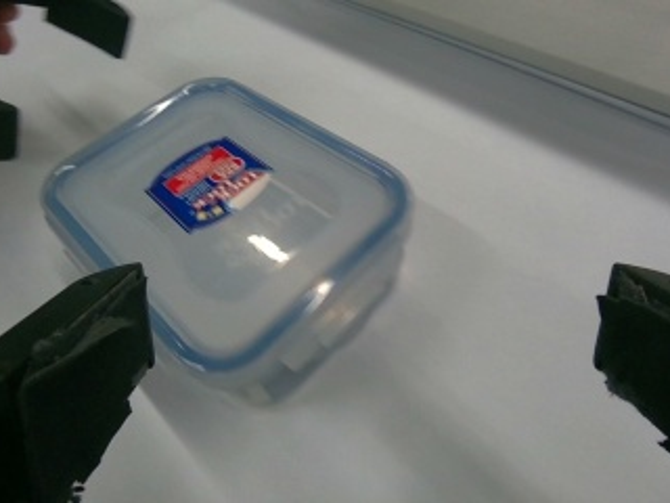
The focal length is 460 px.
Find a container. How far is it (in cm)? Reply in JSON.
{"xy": [220, 193], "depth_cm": 15.5}
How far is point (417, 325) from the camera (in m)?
0.18
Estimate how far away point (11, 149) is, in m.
0.16
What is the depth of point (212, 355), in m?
0.12
